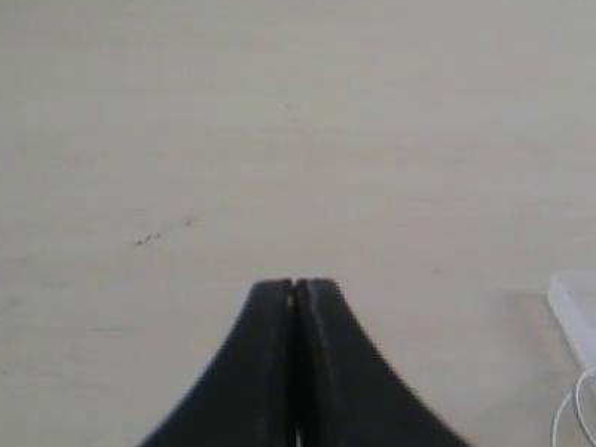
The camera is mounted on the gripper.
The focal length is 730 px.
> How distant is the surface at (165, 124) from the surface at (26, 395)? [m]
0.199 m
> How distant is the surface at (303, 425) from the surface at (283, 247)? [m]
0.277 m
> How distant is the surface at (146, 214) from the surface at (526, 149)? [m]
0.241 m
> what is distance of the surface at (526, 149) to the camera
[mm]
464 mm
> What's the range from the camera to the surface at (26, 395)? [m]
0.306 m
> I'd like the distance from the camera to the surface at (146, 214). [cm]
39.1 cm
